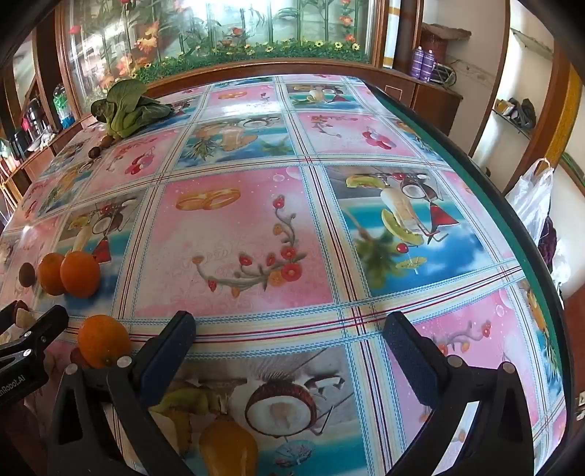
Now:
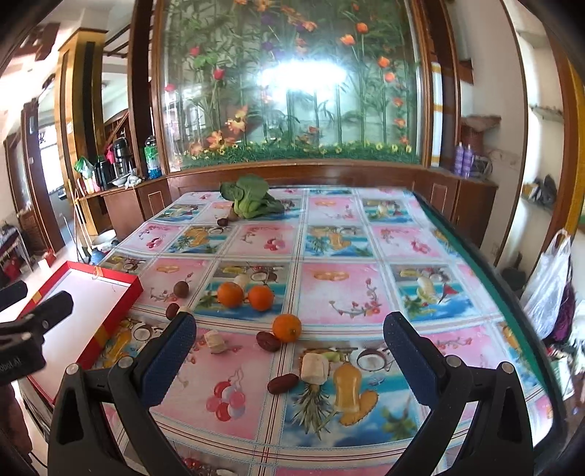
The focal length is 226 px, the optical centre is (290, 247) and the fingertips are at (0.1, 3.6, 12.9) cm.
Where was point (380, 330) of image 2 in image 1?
[300, 327]
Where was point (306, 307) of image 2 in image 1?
[152, 277]
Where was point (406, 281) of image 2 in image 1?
[357, 196]
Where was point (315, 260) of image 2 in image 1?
[188, 175]
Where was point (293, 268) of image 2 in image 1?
[149, 197]
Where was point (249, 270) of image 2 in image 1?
[94, 217]
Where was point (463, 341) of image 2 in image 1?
[477, 332]
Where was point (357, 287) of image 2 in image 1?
[255, 219]
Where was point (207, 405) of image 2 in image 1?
out of view
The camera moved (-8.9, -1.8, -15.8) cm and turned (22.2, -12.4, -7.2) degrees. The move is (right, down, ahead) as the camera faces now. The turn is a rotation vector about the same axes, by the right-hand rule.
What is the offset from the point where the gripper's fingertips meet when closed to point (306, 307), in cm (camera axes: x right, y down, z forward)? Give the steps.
In image 1: (152, 277)
Lens distortion: too large to triangulate
Depth ≈ 28.7 cm
Right of the camera ≈ 2.2 cm
Down from the camera ≈ 7.8 cm
Offset = (right, down, depth) - fingertips = (2.2, 7.8, 28.7) - (0.1, 3.6, 12.9) = (2.1, 4.2, 15.8) cm
Between the fingers? no
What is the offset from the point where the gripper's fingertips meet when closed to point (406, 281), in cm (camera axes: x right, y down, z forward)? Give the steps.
In image 1: (357, 196)
Lens distortion: too large to triangulate
Depth ≈ 31.5 cm
Right of the camera ≈ 18.0 cm
Down from the camera ≈ 5.2 cm
Offset = (right, down, depth) - fingertips = (18.0, 5.2, 31.5) - (0.1, 3.6, 12.9) = (17.9, 1.6, 18.6) cm
Between the fingers? no
